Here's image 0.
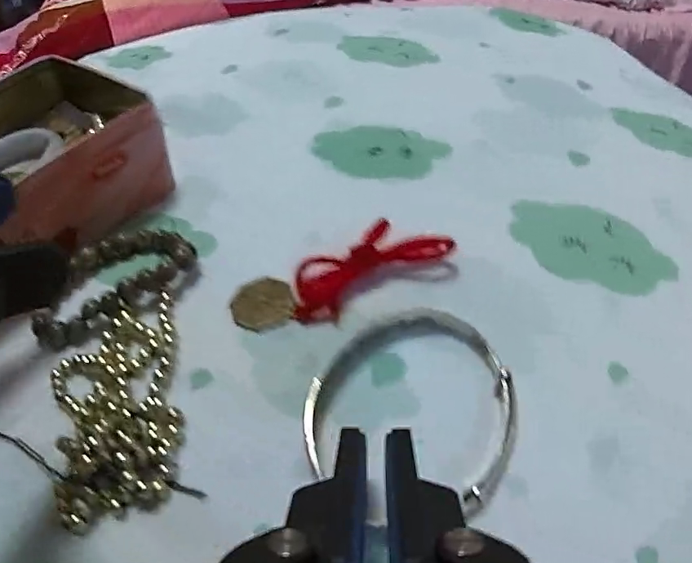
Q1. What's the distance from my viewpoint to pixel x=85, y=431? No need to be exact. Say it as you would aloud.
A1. Fourteen centimetres.

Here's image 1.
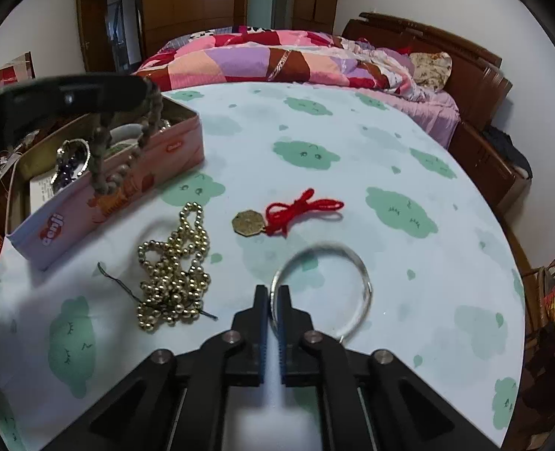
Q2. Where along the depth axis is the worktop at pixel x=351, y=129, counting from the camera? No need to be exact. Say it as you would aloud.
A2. Twenty-six centimetres.

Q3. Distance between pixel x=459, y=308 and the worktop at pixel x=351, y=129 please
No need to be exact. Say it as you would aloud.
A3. Twenty-three centimetres.

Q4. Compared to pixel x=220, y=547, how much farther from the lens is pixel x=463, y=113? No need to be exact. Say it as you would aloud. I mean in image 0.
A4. Fourteen centimetres.

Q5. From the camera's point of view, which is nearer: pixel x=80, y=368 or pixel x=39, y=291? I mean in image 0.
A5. Pixel x=39, y=291.

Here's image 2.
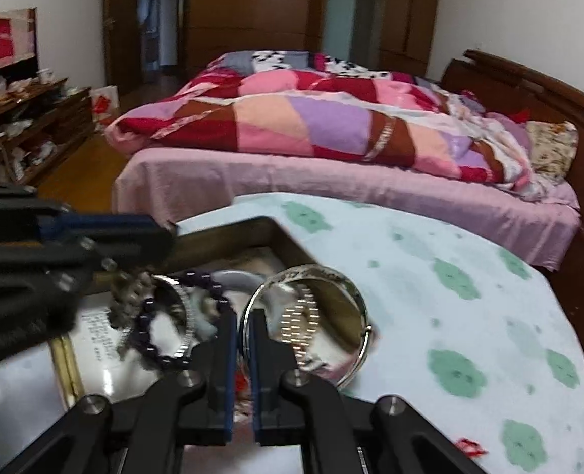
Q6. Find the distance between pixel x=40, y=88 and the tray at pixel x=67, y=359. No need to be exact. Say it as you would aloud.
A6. One hundred eighty-eight centimetres.

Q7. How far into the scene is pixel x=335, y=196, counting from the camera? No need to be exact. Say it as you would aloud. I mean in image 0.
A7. Twenty-one centimetres.

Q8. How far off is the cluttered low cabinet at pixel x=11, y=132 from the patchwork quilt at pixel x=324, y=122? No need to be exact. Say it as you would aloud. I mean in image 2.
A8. One hundred fifty-three centimetres.

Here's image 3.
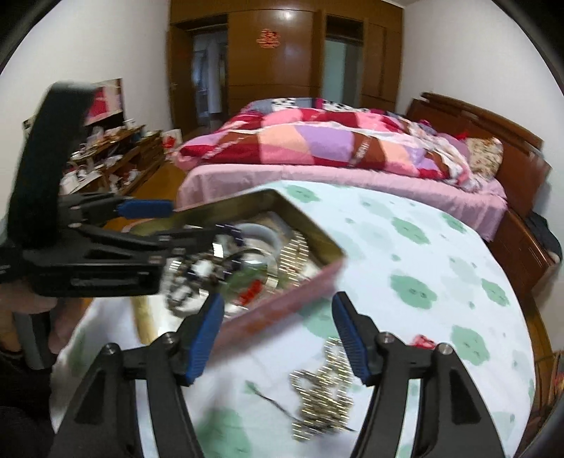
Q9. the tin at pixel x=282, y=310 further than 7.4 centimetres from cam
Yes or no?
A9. Yes.

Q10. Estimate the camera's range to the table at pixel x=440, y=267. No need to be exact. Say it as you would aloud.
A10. Twenty-four centimetres.

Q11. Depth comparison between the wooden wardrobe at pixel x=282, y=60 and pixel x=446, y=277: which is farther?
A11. The wooden wardrobe at pixel x=282, y=60.

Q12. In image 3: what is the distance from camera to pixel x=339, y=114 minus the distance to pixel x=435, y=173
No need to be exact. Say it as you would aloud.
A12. Sixteen centimetres.

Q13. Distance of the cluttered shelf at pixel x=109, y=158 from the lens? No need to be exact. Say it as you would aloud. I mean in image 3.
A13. One hundred twenty-six centimetres.

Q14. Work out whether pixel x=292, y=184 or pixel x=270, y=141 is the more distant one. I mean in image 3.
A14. Pixel x=270, y=141.

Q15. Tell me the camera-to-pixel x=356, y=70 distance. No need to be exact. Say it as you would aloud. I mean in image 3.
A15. Two hundred thirty-eight centimetres.

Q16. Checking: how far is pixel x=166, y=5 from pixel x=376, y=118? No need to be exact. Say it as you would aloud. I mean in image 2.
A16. Four hundred thirty-one centimetres.

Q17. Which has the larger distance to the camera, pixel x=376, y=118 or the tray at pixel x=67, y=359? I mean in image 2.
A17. Pixel x=376, y=118.

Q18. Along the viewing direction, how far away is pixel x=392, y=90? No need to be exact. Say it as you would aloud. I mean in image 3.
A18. Two hundred forty-one centimetres.

